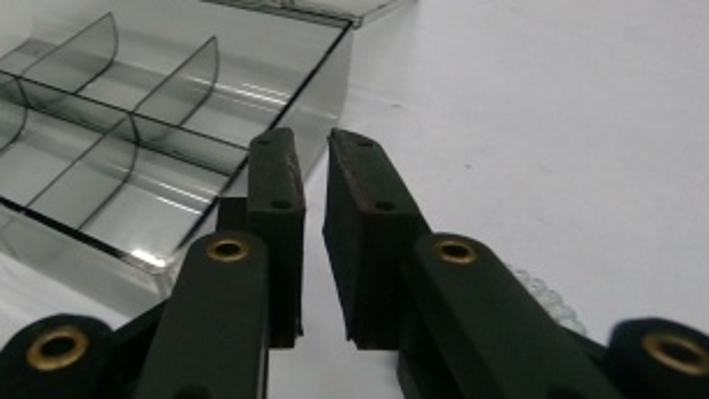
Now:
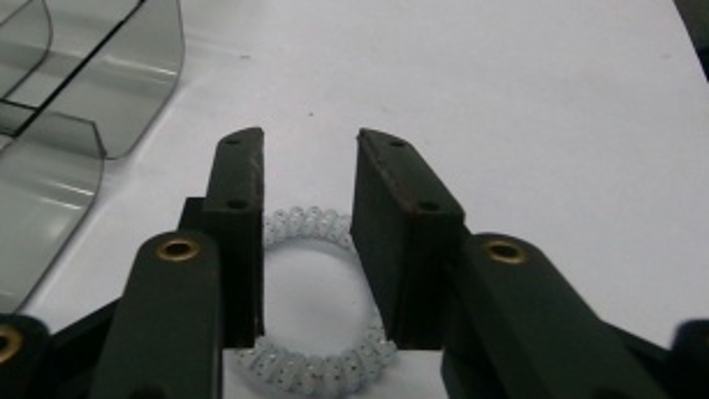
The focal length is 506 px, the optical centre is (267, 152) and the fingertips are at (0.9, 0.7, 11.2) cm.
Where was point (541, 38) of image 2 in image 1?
[702, 104]
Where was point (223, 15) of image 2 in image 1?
[371, 64]
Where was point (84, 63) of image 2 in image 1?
[285, 109]
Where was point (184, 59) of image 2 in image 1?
[344, 104]
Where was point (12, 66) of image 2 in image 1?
[185, 100]
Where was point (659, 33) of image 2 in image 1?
out of view
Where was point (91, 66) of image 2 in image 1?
[290, 112]
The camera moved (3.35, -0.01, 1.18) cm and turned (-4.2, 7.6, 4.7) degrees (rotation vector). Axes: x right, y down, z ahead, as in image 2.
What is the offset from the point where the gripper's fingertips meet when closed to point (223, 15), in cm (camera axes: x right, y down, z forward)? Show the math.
Match in image 1: (371, 64)
Lens distortion: small
With the camera's turn undone = (371, 64) rotated by (4.2, -7.6, -4.7) degrees = (295, 22)
Parallax in x = 295 − 223 = 72 px
Pixels from centre = 295 − 267 = 28 px
Depth = (focal length × move right − pixels from centre × move ahead) ÷ parallax = (506 × 3.35 − 28 × 1.18) ÷ 72 = (1695.1 − 33.04) ÷ 72 = 1662.06 ÷ 72 = 23.1 cm
Right of the camera = (x − centre x) × depth ÷ focal length = (223 − 267) × 23.1 ÷ 506 = -2.0 cm
Down from the camera = (y − centre y) × depth ÷ focal length = (15 − 152) × 23.1 ÷ 506 = -6.3 cm
From the fingertips = (right, down, depth) − fingertips = (-2.0, -6.3, 23.1) − (0.9, 0.7, 11.2) = (-2.9, -7.0, 11.9) cm
Is that point where the fingertips would close? no
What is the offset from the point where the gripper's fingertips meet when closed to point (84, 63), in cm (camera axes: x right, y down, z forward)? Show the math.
Match in image 1: (285, 109)
Lens distortion: small
With the camera's turn undone = (285, 109) rotated by (4.2, -7.6, -4.7) degrees = (212, 72)
Parallax in x = 212 − 84 = 128 px
Pixels from centre = 212 − 267 = -55 px
Depth = (focal length × move right − pixels from centre × move ahead) ÷ parallax = (506 × 3.35 − (-55) × 1.18) ÷ 128 = (1695.1 − (-64.9)) ÷ 128 = 1760 ÷ 128 = 13.8 cm
Right of the camera = (x − centre x) × depth ÷ focal length = (84 − 267) × 13.8 ÷ 506 = -5.0 cm
Down from the camera = (y − centre y) × depth ÷ focal length = (63 − 152) × 13.8 ÷ 506 = -2.4 cm
From the fingertips = (right, down, depth) − fingertips = (-5.0, -2.4, 13.8) − (0.9, 0.7, 11.2) = (-5.9, -3.1, 2.6) cm
Is that point where the fingertips would close? no
